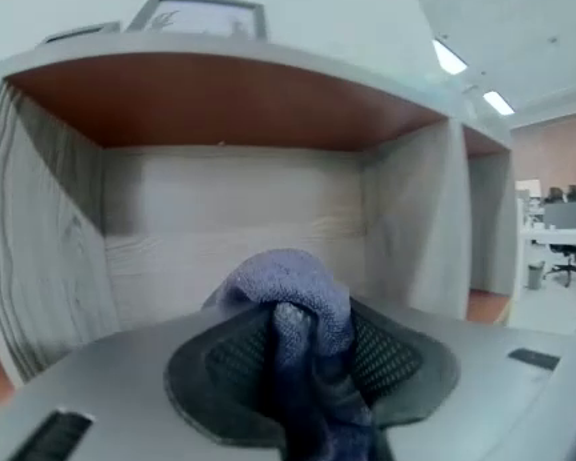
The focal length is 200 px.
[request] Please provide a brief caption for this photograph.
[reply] Gripper holding a cloth before a shelf
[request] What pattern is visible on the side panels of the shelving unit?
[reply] Wood grain
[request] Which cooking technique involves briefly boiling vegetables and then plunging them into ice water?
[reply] Blanching
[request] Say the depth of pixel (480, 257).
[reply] It's about 29.9cm away.
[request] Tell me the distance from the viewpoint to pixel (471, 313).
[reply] It's roughly 24.7cm from the lens.
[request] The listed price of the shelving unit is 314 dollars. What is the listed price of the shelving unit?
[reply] 314 dollars
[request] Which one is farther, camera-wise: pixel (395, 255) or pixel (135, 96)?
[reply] My answer is pixel (395, 255).
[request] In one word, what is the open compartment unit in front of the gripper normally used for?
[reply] Storage
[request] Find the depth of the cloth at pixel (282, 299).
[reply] 9.4cm.
